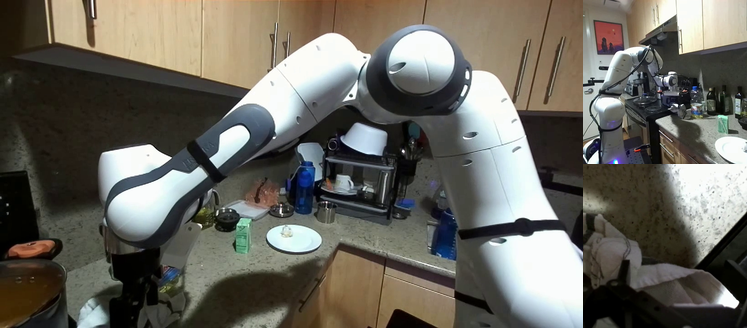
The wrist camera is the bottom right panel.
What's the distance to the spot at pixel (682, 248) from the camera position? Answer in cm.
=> The spot at pixel (682, 248) sits about 24.0 centimetres away.
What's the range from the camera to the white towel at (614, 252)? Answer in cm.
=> Looks like 17.3 centimetres.
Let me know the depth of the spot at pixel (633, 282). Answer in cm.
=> The spot at pixel (633, 282) sits about 17.2 centimetres away.
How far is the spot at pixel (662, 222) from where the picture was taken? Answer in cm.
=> Around 22.7 centimetres.
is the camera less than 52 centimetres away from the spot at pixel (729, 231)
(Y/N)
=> Y
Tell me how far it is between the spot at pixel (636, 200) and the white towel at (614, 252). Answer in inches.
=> Best guess: 3.1 inches.
